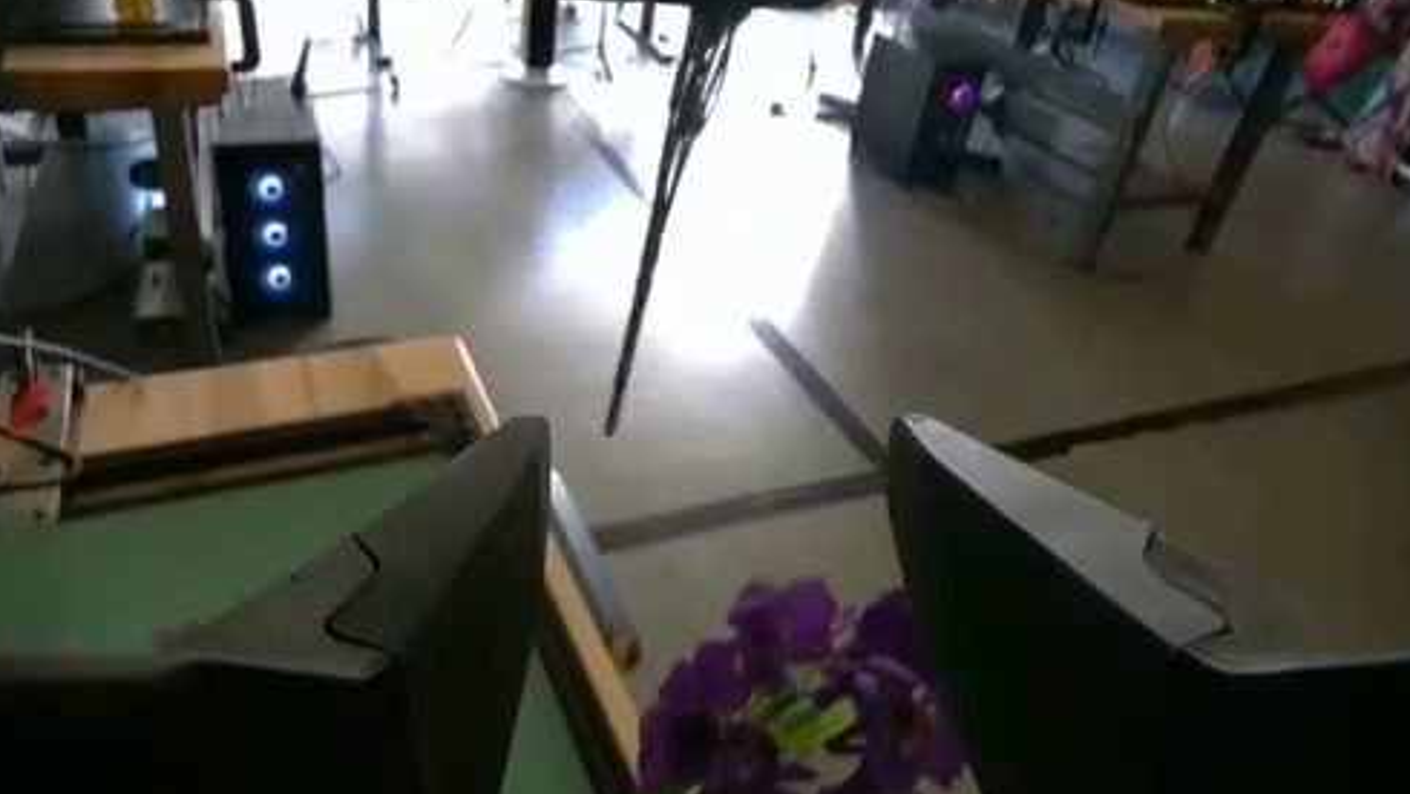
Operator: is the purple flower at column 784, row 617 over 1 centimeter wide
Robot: yes
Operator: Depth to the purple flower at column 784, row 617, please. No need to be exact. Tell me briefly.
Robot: 22 centimeters from the camera.
